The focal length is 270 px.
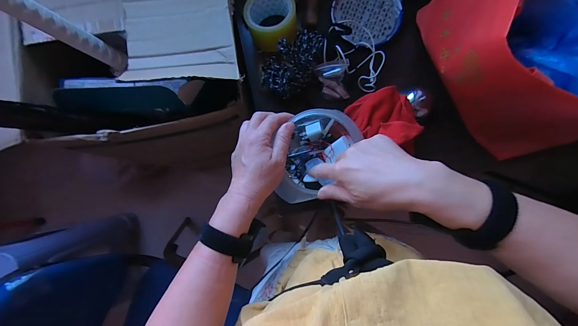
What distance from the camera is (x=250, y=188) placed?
1.115ft

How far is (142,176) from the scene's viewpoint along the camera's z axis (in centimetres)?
114.4

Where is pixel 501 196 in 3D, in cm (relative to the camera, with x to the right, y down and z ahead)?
(19.9, 3.1, 25.7)

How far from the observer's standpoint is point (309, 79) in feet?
1.763

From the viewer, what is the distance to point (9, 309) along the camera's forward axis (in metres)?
0.533

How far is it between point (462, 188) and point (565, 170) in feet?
4.139

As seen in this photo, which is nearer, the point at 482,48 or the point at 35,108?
the point at 482,48

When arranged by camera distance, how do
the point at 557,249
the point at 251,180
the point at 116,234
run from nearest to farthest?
the point at 557,249, the point at 251,180, the point at 116,234

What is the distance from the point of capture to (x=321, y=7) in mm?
572

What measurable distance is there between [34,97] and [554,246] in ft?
2.467

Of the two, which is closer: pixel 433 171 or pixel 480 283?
pixel 480 283

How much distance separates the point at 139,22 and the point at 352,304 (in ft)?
1.788

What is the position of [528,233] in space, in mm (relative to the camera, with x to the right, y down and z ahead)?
(211, 62, 242)

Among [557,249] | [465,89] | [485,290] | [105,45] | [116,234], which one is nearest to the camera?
[485,290]

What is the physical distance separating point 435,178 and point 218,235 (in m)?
0.241

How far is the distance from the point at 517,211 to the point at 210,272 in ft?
1.013

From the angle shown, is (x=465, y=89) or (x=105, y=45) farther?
(x=105, y=45)

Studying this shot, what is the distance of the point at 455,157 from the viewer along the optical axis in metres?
0.556

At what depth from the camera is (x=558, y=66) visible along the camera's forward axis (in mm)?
318

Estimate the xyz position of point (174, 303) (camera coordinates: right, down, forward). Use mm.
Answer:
(-121, 149, 291)

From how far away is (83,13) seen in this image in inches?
19.92

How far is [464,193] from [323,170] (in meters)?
0.149

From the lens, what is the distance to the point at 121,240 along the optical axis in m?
1.142
